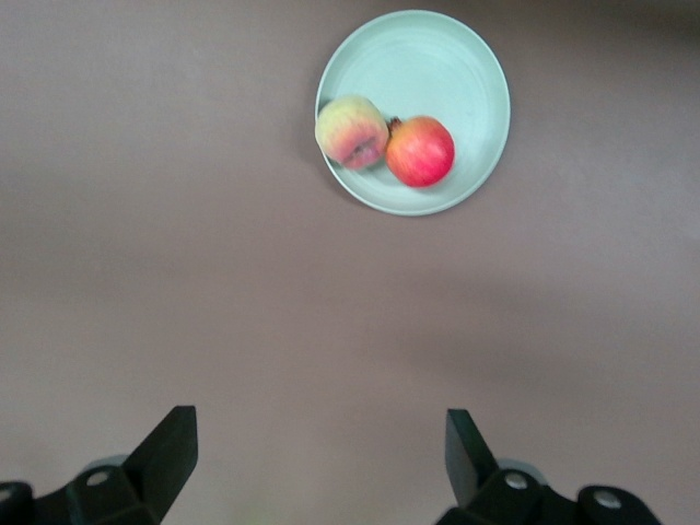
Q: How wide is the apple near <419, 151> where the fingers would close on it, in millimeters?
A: About 76 mm, judging by the image.
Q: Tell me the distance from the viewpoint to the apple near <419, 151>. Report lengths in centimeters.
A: The apple near <419, 151> sits about 46.0 cm away.
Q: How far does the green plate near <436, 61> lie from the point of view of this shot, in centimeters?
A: Close to 49.5 cm.
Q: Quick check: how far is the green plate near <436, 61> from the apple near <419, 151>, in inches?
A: Estimated: 4.9 in.
